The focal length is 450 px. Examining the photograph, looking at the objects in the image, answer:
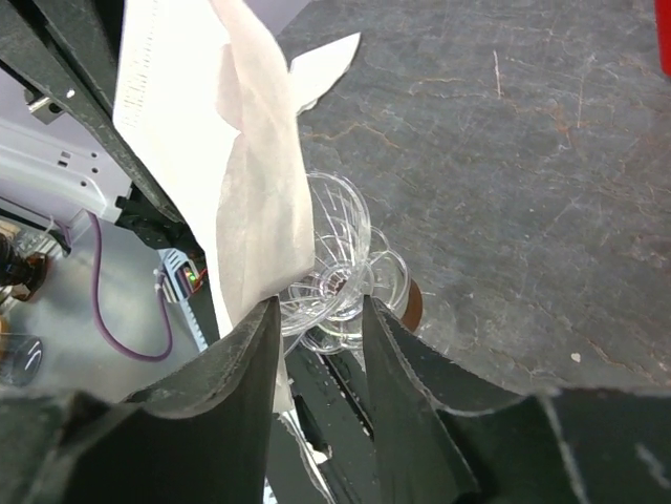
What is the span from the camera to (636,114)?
1.329ft

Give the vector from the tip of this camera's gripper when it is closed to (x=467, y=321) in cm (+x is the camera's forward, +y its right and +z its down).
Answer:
(26.1, 12.4, 4.5)

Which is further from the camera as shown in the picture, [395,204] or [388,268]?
[395,204]

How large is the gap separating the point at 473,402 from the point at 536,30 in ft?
1.754

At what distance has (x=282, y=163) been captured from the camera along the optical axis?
0.129m

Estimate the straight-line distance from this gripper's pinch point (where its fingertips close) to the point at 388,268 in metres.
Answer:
0.159

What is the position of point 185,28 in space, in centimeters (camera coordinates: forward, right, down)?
(11.2, -3.8, -5.6)

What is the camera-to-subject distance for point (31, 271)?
78.0cm

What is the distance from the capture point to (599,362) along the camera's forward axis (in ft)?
1.145

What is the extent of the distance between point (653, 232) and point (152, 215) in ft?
1.540

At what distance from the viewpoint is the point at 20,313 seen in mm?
792

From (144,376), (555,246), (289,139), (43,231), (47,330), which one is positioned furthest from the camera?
(43,231)

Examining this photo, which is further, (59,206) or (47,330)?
(59,206)

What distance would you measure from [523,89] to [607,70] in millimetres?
75

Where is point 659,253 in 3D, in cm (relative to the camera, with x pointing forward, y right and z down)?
(35.7, 25.5, 0.1)

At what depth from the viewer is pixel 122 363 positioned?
24.07 inches

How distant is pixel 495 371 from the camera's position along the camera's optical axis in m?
0.383

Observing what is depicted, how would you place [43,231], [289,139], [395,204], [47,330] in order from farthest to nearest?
[43,231]
[47,330]
[395,204]
[289,139]

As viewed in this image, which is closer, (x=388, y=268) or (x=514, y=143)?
(x=388, y=268)

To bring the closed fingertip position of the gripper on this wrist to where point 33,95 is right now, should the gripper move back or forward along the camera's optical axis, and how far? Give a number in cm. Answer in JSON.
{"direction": "forward", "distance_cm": 4.6}

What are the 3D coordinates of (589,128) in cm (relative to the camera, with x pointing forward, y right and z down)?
(42.1, 23.6, -11.4)

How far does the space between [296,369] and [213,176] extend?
1.252 ft

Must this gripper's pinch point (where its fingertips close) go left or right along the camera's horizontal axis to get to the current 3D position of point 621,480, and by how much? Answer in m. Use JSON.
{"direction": "right", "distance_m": 0.024}

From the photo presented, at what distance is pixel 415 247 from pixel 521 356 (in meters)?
0.145

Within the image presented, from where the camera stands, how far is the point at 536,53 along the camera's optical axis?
0.480 meters

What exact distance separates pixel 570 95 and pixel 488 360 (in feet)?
0.888

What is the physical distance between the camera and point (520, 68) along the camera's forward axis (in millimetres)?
482
